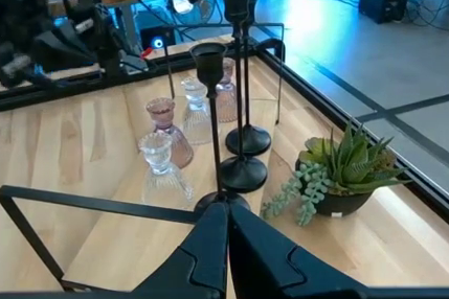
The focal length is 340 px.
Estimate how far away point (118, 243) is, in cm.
39.8
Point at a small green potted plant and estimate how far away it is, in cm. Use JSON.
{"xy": [344, 169], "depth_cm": 39.1}
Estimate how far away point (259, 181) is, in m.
0.44
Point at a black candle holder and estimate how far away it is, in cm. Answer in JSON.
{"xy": [207, 52], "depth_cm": 35.8}
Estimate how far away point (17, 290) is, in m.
0.41
